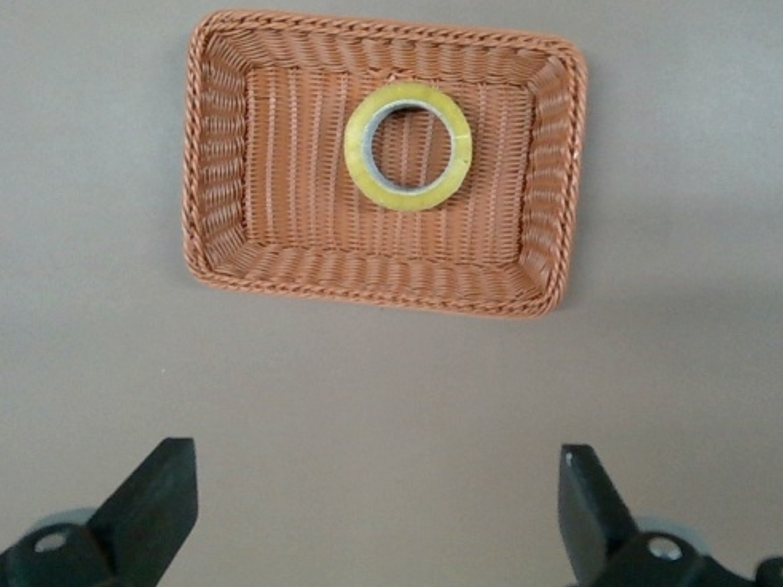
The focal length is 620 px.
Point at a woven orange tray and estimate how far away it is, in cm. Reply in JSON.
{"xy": [276, 214], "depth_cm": 60.9}
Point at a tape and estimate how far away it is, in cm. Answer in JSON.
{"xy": [393, 98], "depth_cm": 54.5}
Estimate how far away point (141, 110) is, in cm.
60.4
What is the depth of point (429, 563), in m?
0.65
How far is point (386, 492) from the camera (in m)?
0.65
